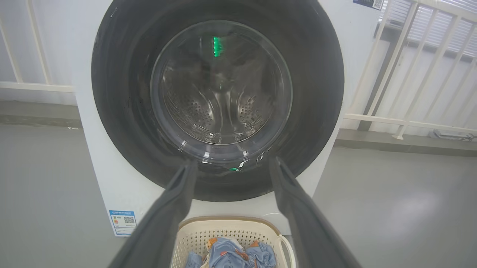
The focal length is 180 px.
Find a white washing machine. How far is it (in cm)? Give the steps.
Pixel: (211, 78)
Edge pixels: (81, 117), (340, 117)
Span in pixels = 340 - 81 = 259 px
True span ≈ 55.1 cm
Distance from the camera = focal length * true span / span in pixels = 180 * 55.1 / 259 = 38.3 cm
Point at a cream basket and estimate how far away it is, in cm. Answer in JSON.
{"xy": [202, 228], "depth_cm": 52.1}
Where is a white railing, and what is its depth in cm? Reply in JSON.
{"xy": [386, 120], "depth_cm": 151.7}
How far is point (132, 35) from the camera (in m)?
0.299
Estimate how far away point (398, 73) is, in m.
1.355
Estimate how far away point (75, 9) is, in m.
0.288
